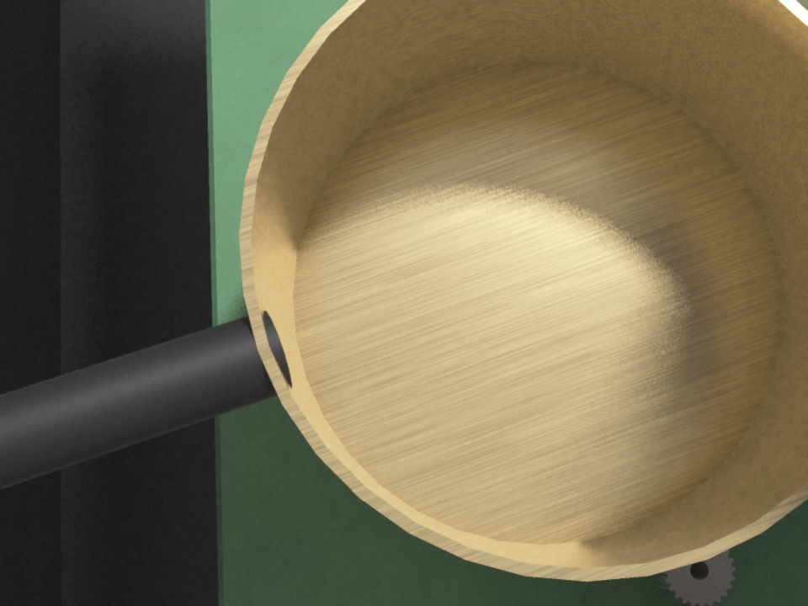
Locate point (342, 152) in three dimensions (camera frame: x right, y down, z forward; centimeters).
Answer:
(-2.0, -4.9, 40.2)

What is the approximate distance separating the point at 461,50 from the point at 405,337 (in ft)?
0.307

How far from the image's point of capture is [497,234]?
1.309 feet

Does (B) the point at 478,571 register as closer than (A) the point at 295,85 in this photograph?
No

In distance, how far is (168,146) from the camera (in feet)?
3.531

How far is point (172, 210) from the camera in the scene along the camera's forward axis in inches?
42.00

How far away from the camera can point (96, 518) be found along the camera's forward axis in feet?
3.360

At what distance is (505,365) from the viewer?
15.43 inches

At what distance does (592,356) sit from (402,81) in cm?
10.7

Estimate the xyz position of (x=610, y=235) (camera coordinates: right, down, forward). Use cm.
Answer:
(6.8, -2.2, 39.9)

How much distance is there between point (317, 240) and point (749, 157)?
141 millimetres

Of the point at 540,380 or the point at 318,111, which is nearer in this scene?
the point at 318,111

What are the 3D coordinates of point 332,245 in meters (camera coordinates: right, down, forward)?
(-0.023, -0.019, 0.398)

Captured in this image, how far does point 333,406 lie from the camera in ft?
1.279

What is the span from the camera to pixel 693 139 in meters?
0.404

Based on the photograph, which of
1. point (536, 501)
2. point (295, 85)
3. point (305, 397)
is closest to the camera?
point (295, 85)

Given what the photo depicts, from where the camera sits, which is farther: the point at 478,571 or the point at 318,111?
the point at 478,571

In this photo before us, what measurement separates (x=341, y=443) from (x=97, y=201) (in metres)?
0.743

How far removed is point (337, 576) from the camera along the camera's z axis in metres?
0.385

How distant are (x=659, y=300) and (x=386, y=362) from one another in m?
0.091

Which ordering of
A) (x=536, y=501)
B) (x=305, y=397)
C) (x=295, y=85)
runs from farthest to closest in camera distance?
1. (x=536, y=501)
2. (x=305, y=397)
3. (x=295, y=85)

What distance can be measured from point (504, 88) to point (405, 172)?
0.044m

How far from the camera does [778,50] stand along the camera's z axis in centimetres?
33.4
